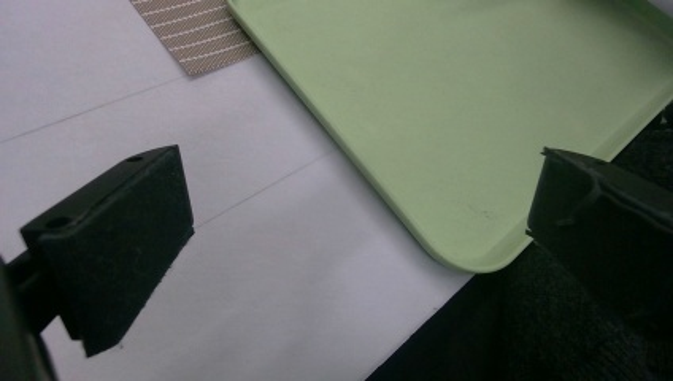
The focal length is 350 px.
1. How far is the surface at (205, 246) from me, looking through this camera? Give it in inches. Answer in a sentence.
The depth of the surface at (205, 246) is 6.7 in.
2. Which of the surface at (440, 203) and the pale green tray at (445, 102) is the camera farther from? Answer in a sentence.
Depth comparison of the surface at (440, 203) and the pale green tray at (445, 102): the farther is the pale green tray at (445, 102).
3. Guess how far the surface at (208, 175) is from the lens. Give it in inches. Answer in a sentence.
Looking through the camera, the surface at (208, 175) is about 7.3 in away.
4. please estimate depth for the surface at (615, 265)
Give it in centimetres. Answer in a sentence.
Along the camera's viewing axis, the surface at (615, 265) is 6.3 cm out.
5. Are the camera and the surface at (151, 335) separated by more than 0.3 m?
no
